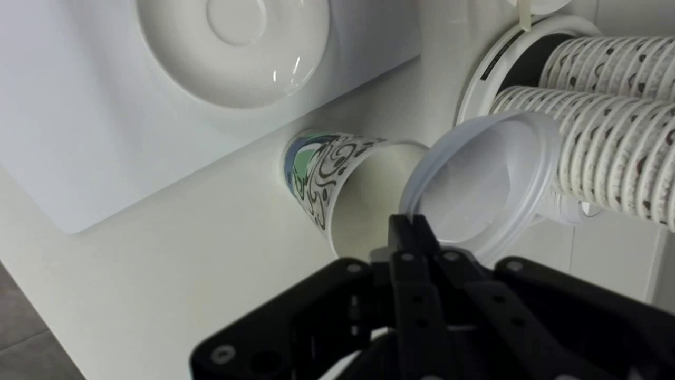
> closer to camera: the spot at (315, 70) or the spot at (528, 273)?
The spot at (528, 273)
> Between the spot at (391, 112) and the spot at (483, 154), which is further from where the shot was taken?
The spot at (391, 112)
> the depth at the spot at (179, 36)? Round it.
23 centimeters
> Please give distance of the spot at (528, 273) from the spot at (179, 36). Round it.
22 centimeters
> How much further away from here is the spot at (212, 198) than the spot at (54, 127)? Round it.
6 centimeters
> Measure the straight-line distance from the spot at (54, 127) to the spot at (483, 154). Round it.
24 centimeters
